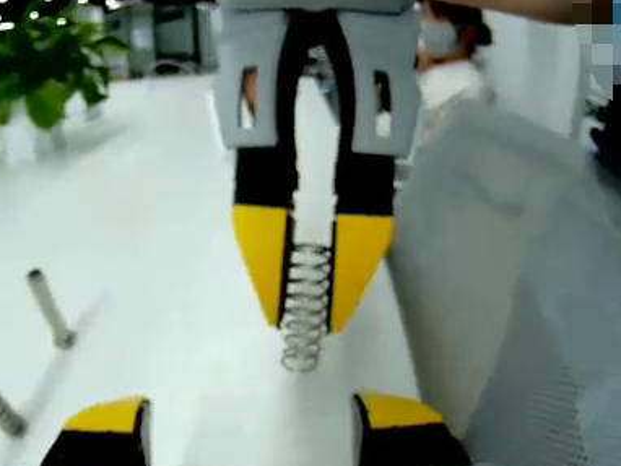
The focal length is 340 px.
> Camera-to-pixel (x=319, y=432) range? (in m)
0.156
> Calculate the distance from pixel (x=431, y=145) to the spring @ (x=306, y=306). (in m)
0.249
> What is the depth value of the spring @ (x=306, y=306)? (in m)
0.131
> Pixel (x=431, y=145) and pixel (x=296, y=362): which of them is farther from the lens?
pixel (x=431, y=145)
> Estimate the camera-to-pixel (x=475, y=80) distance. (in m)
0.823
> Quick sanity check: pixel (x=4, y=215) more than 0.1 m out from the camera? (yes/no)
Yes.
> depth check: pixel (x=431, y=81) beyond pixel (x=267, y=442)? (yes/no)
Yes.
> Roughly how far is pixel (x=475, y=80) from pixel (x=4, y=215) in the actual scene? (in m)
1.073
